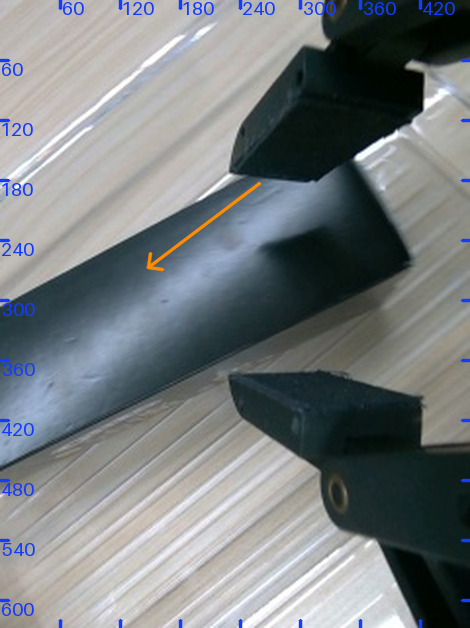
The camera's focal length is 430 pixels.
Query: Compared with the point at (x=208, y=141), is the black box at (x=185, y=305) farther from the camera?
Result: no
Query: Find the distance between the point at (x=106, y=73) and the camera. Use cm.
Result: 22.4 centimeters
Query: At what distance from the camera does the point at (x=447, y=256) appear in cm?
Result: 17.4 centimeters
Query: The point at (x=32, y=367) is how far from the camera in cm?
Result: 14.0 centimeters
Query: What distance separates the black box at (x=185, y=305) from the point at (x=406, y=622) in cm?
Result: 13.8 centimeters
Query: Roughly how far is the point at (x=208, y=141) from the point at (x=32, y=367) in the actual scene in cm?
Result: 13.1 centimeters
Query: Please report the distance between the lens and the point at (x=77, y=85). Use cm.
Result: 22.5 centimeters
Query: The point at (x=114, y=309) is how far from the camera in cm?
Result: 13.9 centimeters
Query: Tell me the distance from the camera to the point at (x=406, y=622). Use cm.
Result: 15.2 centimeters
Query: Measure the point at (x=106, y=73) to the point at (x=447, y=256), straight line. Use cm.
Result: 19.3 centimeters
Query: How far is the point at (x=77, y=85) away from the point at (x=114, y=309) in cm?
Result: 15.5 centimeters
